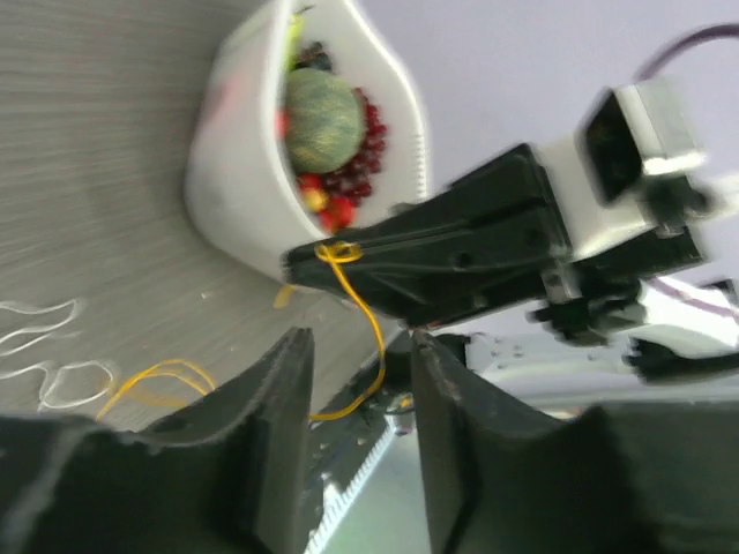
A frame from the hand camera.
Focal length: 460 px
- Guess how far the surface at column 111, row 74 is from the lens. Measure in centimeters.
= 41.1
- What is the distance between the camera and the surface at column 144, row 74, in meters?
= 0.443
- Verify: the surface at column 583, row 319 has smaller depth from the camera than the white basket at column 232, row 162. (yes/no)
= Yes
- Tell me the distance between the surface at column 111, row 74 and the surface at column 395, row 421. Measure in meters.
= 0.572
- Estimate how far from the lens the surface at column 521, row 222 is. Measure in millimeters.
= 204
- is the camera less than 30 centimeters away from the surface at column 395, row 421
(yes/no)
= No
